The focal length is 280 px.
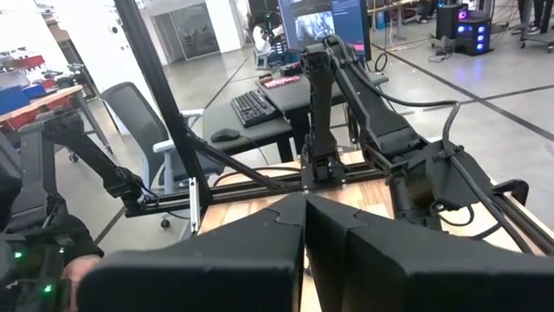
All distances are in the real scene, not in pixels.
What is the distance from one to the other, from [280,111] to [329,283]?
3.723ft

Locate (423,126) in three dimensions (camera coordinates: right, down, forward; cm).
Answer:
(144.9, -31.2, 277.5)

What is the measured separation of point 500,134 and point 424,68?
216.0 centimetres

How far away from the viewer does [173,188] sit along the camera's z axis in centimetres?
174.4

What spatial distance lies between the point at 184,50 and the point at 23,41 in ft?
7.55

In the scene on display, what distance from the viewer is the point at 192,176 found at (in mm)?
815

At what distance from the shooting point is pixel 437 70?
401.4cm

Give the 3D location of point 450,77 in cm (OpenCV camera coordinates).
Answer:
(228.3, -105.5, 368.4)

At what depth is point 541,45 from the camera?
396.0 cm

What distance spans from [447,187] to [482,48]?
511.9 cm

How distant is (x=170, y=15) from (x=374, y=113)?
5.57 m

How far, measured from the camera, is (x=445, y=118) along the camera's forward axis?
2.82 meters

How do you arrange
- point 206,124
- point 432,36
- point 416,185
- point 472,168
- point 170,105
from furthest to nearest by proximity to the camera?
point 432,36
point 206,124
point 170,105
point 416,185
point 472,168

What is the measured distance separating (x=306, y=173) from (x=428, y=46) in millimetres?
5392

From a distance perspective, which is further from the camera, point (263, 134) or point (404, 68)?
point (404, 68)

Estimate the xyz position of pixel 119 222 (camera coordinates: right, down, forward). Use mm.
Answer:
(-1346, 549, 2379)

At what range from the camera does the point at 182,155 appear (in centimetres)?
78.1

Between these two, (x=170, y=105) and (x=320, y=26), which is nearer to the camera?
(x=170, y=105)

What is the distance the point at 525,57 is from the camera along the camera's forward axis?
3706mm

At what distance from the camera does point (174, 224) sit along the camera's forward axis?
2.18m

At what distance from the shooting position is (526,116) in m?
2.53

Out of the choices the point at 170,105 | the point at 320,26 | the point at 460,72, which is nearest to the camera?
the point at 170,105
